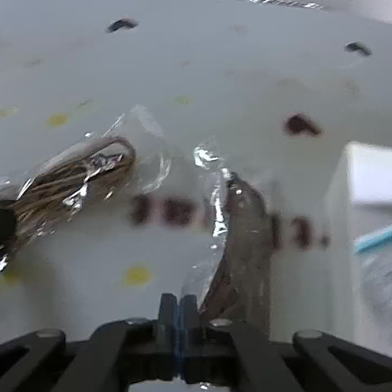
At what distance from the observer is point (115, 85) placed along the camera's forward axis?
0.33 meters

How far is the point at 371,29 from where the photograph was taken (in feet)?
1.46

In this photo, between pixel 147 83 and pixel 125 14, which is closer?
pixel 147 83

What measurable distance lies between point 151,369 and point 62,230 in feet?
0.54

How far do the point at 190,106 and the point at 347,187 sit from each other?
157mm

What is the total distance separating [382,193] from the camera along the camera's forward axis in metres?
0.24

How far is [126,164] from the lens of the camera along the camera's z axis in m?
0.27

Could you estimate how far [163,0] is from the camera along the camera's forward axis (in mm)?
453

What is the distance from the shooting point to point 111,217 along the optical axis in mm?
246

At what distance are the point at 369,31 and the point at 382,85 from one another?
127 millimetres

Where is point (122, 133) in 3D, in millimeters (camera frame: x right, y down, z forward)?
(-54, -46, 295)

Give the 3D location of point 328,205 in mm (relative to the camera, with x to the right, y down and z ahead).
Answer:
(86, 6, 256)

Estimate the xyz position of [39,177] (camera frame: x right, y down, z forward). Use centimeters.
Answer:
(-9.8, -1.2, 24.4)

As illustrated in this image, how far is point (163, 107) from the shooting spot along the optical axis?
31.7 centimetres

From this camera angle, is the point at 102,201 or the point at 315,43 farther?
the point at 315,43

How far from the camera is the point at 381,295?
21.3 centimetres

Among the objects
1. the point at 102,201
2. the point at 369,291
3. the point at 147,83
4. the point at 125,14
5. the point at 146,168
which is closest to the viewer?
the point at 369,291

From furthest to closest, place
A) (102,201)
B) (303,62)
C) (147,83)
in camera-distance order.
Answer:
1. (303,62)
2. (147,83)
3. (102,201)

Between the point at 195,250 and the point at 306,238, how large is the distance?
0.07 metres

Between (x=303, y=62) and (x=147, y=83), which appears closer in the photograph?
(x=147, y=83)

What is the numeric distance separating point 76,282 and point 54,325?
0.03m

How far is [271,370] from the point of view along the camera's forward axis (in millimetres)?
71
